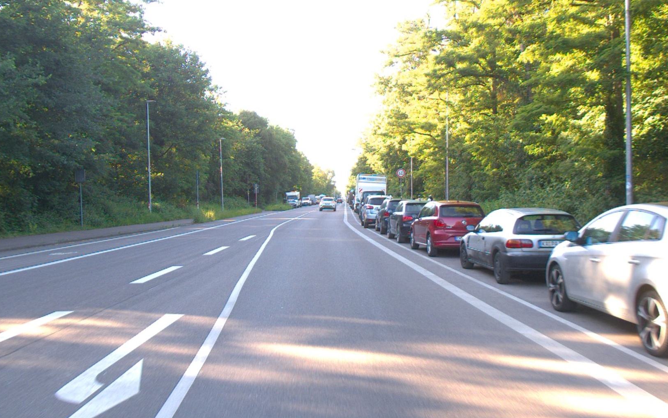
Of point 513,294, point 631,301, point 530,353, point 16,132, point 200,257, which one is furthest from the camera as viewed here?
point 16,132

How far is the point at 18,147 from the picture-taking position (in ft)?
96.7

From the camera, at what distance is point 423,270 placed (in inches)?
554

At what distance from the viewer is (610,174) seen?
2165cm

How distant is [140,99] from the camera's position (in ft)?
187

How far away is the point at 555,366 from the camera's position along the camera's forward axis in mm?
6129

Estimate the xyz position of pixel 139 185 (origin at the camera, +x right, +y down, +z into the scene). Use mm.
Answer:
(-16530, -1893, 55880)

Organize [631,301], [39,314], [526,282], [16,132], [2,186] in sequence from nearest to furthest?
[631,301]
[39,314]
[526,282]
[16,132]
[2,186]

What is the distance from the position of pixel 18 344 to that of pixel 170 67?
5232cm

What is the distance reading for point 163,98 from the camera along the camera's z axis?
57.5 metres

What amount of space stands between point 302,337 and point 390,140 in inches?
2196

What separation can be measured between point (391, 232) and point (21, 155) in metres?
16.7

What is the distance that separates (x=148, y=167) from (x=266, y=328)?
169 feet

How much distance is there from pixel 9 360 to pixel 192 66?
56.0 m

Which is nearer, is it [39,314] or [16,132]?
[39,314]

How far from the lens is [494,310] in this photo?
9182 millimetres

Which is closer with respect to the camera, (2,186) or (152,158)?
(2,186)

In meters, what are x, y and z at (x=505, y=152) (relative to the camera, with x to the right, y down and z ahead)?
(9.52, -2.97, 36.83)

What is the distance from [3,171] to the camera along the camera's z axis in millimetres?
29110

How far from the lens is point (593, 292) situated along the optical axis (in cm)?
828

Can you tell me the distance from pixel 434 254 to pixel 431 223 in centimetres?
80

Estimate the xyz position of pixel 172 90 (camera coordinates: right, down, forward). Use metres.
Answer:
(-14.41, -10.10, 58.64)

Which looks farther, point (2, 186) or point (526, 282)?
point (2, 186)
